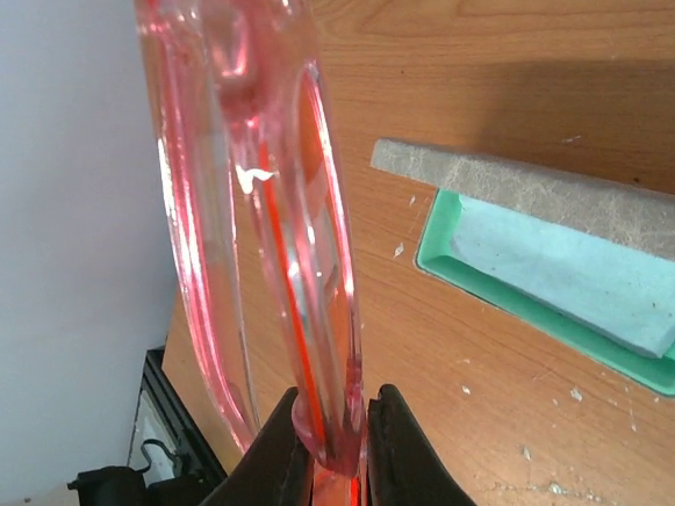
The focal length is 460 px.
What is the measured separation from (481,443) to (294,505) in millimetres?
245

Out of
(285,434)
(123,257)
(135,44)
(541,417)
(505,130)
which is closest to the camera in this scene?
(285,434)

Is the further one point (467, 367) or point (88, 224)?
point (88, 224)

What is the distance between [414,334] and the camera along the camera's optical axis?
1.059 feet

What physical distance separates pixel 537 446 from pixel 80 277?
66.1 cm

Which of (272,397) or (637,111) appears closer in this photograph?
(637,111)

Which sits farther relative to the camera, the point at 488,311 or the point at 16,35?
the point at 16,35

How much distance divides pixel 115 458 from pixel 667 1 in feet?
3.09

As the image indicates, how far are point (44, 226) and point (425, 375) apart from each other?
1.917 ft

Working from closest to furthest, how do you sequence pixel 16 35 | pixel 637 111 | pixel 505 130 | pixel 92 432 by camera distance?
1. pixel 637 111
2. pixel 505 130
3. pixel 16 35
4. pixel 92 432

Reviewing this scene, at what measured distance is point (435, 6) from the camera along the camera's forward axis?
0.33 m

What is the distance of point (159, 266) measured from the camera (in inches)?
29.24

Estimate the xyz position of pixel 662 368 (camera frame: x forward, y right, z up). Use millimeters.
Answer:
(200, 143, -51)

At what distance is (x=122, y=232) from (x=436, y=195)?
1.839ft

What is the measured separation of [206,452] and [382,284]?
0.37m

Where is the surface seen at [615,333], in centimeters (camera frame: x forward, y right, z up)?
(22.0, 13.5, -3.9)

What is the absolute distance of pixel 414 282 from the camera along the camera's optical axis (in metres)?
0.33

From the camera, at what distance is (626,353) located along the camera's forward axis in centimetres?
21.3

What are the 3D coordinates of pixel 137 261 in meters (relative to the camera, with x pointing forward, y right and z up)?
(0.719, -0.318, -0.014)

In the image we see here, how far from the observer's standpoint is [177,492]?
1.653ft

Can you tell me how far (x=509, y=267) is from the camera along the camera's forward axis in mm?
266

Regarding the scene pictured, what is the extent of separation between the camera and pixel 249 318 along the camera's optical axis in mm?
507

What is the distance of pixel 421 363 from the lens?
316mm
